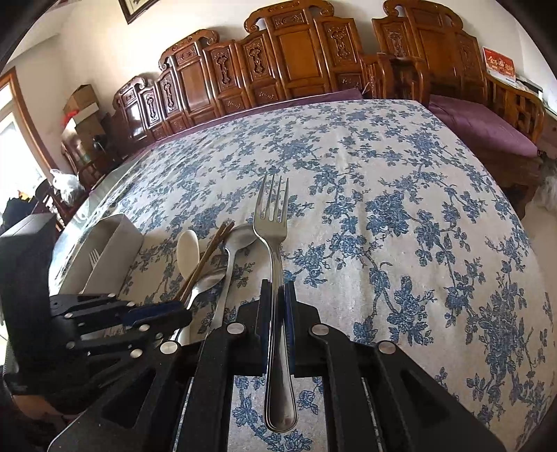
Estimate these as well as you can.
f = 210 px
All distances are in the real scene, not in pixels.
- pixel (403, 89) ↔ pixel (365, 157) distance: 609 millimeters
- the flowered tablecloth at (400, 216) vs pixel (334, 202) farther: pixel (334, 202)
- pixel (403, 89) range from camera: 557 millimeters
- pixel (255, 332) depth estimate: 80 millimeters
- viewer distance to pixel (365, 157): 283 millimeters
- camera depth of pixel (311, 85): 964 millimeters
